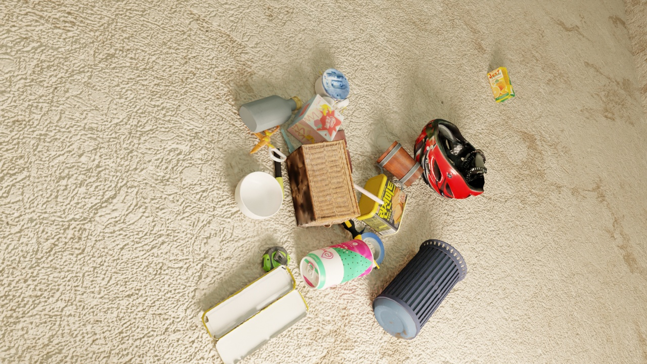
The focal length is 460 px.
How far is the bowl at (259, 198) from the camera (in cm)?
101.9
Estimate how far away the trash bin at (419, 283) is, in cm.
116.7
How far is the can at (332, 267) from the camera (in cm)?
107.4
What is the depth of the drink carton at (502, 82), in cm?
173.1
